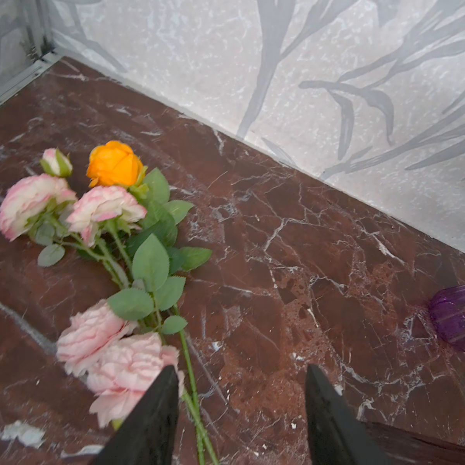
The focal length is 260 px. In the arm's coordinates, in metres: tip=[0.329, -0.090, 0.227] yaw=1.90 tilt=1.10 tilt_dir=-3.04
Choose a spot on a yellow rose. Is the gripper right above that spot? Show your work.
Yellow rose: at (116, 168)
Where the gripper would land: (151, 406)
Gap right in the picture ≈ -0.090 m
Gap up in the picture ≈ 0.238 m
Picture right, in the arm's axes = (cos(yaw), sin(yaw)) = (cos(1.90), sin(1.90)) = (-0.323, 0.946)
Picture up, in the arm's axes = (-sin(yaw), cos(yaw)) = (-0.946, -0.323)
Move = gap right * picture right + gap up * picture up = -0.090 * (-0.323, 0.946) + 0.238 * (-0.946, -0.323) = (-0.196, -0.162) m
New position = tip + move = (0.329, -0.090) + (-0.196, -0.162) = (0.133, -0.252) m
Distance to move = sqrt((-0.196)^2 + (-0.162)^2) = 0.254 m
Lined up (within 0.02 m)? 0.254 >= 0.02, so no
